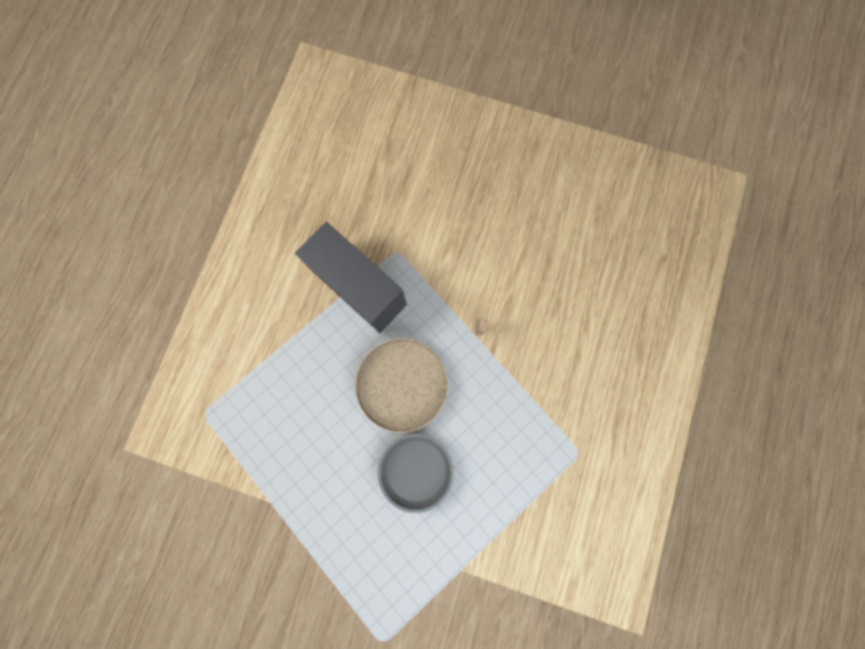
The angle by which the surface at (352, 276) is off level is 0°.
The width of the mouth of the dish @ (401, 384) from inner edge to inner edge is 13.8 centimetres.
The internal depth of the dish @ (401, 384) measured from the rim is 1.8 centimetres.
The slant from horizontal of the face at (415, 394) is 0°.
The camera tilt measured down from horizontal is 81°.
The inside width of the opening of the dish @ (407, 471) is 10.3 centimetres.
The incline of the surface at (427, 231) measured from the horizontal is 0°.
